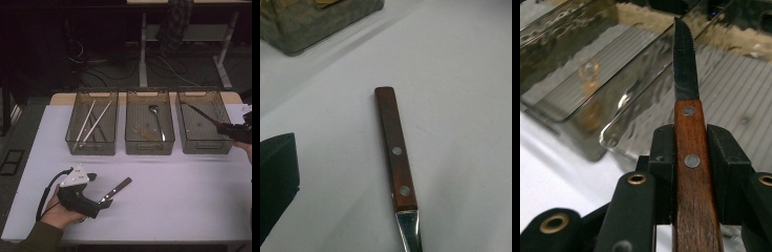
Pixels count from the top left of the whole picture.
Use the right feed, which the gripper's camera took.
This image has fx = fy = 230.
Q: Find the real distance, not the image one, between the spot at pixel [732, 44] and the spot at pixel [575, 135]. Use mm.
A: around 255 millimetres
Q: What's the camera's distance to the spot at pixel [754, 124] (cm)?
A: around 24.8 centimetres
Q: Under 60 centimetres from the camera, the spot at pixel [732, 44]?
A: yes
